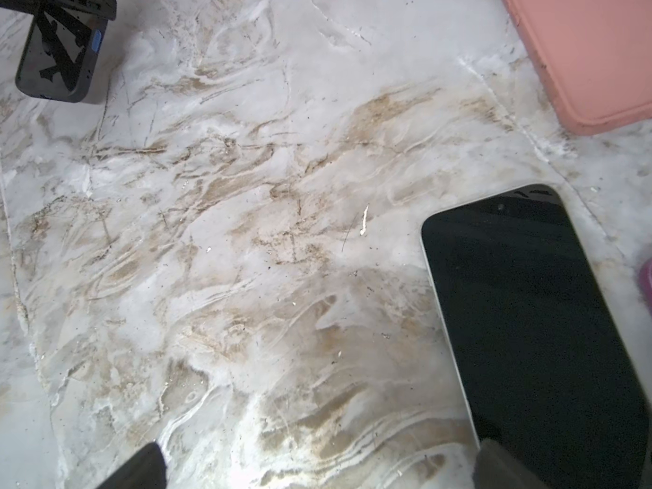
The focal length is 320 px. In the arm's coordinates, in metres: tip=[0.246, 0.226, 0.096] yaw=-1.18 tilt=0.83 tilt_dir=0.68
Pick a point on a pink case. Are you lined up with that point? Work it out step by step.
Pink case: at (631, 57)
Going straight down, the gripper lands at: (365, 426)
Offset right in the picture: about 0.155 m
Offset up in the picture: about 0.174 m
Picture right, in the arm's axes = (cos(yaw), sin(yaw)) = (cos(-1.18), sin(-1.18)) = (0.381, -0.925)
Picture up, in the arm's axes = (-sin(yaw), cos(yaw)) = (0.925, 0.381)
Move = offset right * picture right + offset up * picture up = 0.155 * (0.381, -0.925) + 0.174 * (0.925, 0.381) = (0.220, -0.077) m
Goal = tip + move = (0.246, 0.226) + (0.220, -0.077) = (0.466, 0.149) m
Length of the move = sqrt(0.220^2 + (-0.077)^2) = 0.233 m
Lined up (within 0.02 m)? 0.233 >= 0.02, so no
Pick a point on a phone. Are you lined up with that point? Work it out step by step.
Phone: at (552, 392)
Going straight down, the gripper lands at: (365, 426)
Offset right in the picture: about 0.086 m
Offset up in the picture: about 0.015 m
Picture right, in the arm's axes = (cos(yaw), sin(yaw)) = (cos(-1.18), sin(-1.18)) = (0.381, -0.925)
Picture up, in the arm's axes = (-sin(yaw), cos(yaw)) = (0.925, 0.381)
Move = offset right * picture right + offset up * picture up = 0.086 * (0.381, -0.925) + 0.015 * (0.925, 0.381) = (0.047, -0.074) m
Goal = tip + move = (0.246, 0.226) + (0.047, -0.074) = (0.293, 0.152) m
Length of the move = sqrt(0.047^2 + (-0.074)^2) = 0.088 m
Lined up (within 0.02 m)? 0.088 >= 0.02, so no
